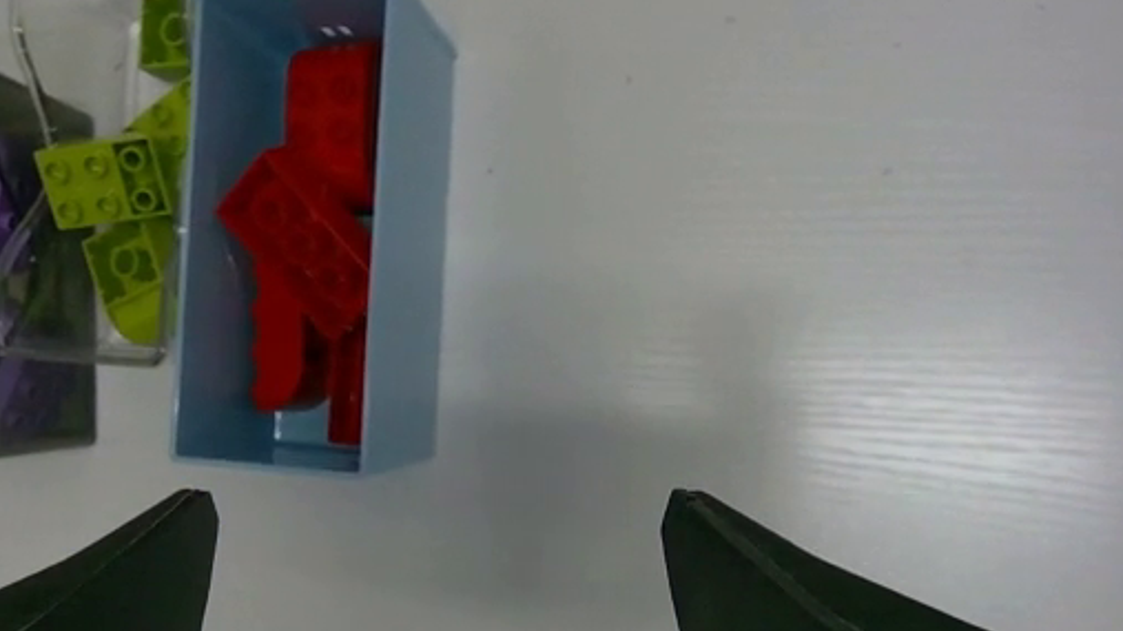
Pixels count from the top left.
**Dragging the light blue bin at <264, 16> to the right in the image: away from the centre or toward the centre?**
Toward the centre

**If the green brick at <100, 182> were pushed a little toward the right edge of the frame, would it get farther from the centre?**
No

